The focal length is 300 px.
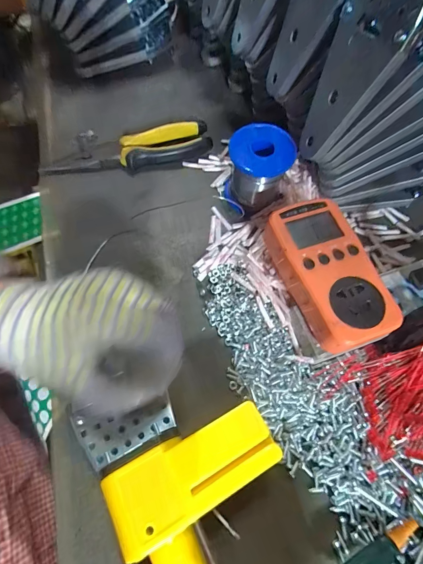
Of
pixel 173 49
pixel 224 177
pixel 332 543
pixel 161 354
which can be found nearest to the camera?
pixel 161 354

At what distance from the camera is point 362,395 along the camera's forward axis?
0.25m

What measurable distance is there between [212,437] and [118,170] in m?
0.29

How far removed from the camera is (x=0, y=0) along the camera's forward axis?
575 millimetres

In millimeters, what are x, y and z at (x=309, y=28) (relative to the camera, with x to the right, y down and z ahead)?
(79, -204, 242)

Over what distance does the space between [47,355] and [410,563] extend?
28.6 centimetres

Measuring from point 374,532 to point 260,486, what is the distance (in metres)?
0.09

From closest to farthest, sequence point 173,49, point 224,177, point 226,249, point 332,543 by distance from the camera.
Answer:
point 332,543 < point 226,249 < point 224,177 < point 173,49

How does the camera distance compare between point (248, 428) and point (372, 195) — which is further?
point (372, 195)

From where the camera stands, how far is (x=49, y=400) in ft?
0.81

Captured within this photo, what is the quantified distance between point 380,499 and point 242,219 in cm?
26.5

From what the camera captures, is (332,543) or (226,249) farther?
(226,249)

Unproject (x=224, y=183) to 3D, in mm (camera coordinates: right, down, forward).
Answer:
(15, -110, 336)

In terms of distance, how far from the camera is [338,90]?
22.8 cm

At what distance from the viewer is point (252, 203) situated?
0.31 meters

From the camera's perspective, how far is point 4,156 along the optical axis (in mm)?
967

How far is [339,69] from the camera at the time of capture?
0.738ft

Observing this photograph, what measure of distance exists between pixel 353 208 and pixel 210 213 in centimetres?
15.5

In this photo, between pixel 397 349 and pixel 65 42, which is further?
pixel 65 42

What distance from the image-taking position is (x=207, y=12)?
1.063 ft

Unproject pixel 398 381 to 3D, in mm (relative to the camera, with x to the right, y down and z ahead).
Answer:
(151, 80, 241)

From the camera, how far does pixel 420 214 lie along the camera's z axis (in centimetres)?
33.5

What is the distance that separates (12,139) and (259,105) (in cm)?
86.1
